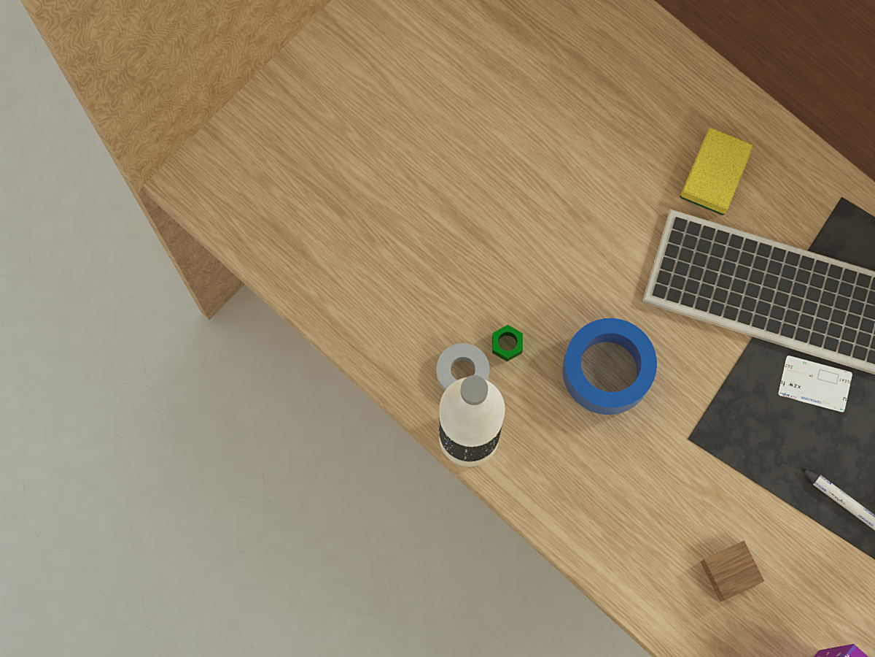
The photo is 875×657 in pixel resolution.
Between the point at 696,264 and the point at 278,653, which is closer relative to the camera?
the point at 696,264

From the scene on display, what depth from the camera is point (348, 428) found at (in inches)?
106.41

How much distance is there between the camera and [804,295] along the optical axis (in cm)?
202.9

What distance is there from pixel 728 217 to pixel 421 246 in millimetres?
406

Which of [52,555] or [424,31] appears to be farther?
[52,555]

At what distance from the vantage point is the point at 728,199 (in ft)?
6.721

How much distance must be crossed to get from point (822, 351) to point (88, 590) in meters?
1.309

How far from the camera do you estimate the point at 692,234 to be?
2.051 metres

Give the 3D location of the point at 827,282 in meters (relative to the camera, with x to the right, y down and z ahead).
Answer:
(0.504, -0.060, 2.033)

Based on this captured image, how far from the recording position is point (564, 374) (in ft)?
6.581

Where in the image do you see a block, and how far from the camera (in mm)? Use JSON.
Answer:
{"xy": [732, 571], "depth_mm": 1931}

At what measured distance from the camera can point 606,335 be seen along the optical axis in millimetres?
1998

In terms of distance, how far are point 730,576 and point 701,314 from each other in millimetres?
336

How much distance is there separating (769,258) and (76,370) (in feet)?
4.167

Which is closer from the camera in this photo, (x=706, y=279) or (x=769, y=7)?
(x=706, y=279)

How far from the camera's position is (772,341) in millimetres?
2022

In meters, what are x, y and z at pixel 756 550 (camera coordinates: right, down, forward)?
(0.399, 0.277, 1.969)

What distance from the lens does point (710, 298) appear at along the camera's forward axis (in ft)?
6.656
